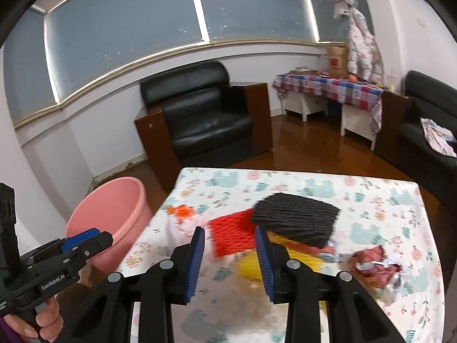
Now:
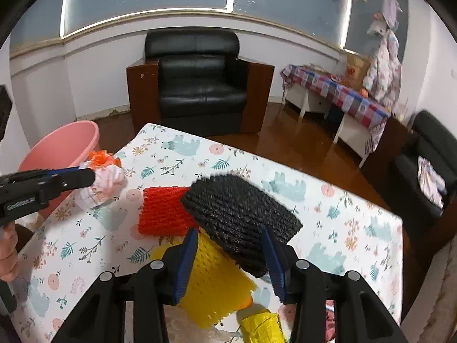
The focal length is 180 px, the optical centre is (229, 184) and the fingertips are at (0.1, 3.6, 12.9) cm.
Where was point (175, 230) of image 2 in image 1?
[247, 245]
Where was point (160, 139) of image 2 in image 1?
[202, 179]
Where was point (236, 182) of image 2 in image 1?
[283, 196]
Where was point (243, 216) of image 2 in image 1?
[300, 216]
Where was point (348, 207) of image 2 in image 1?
[370, 188]
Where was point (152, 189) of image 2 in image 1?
[215, 220]
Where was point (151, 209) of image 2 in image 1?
[220, 236]
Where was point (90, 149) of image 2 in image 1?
[143, 201]
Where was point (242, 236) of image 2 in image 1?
[303, 228]
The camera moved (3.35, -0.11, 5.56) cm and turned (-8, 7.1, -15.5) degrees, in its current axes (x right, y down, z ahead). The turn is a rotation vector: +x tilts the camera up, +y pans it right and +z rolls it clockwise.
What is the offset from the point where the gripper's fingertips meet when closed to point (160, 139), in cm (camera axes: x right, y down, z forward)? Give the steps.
In image 1: (202, 179)
Lens distortion: too large to triangulate
Estimated depth ~ 29.7 cm
Right of the camera ~ -12.3 cm
Down from the camera ~ -8.0 cm
Offset = (right, down, depth) - fingertips = (-12.3, -8.0, 29.7) - (0.1, 3.6, 12.9) = (-12.4, -11.6, 16.8) cm
Between the fingers? no
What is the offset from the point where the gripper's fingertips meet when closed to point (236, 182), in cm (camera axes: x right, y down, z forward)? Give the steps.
In image 1: (283, 196)
Lens distortion: too large to triangulate
Estimated depth ~ 18.2 cm
Right of the camera = (x - centre x) * depth / focal length = (236 - 229) * 18.2 / 180 = 0.7 cm
Down from the camera = (y - centre y) * depth / focal length = (182 - 184) * 18.2 / 180 = -0.2 cm
Offset = (right, down, depth) - fingertips = (0.7, -0.2, 18.2) - (0.1, 3.6, 12.9) = (0.6, -3.8, 5.3) cm
Between the fingers? no
